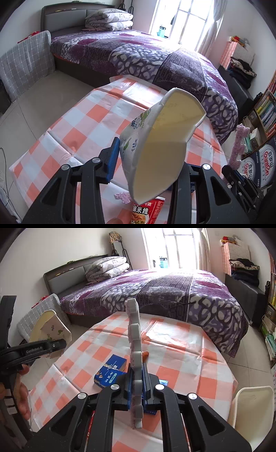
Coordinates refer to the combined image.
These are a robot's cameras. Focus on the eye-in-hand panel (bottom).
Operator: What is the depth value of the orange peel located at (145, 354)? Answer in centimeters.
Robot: roughly 29.9 cm
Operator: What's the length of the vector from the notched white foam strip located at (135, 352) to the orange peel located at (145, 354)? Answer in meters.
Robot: roughly 0.206 m
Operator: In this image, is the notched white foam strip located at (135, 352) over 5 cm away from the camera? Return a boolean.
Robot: true
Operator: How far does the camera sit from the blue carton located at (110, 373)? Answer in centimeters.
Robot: roughly 24.3 cm
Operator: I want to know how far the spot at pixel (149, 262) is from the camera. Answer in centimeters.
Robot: roughly 206.1 cm
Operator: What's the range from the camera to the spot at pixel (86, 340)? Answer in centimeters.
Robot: roughly 42.5 cm
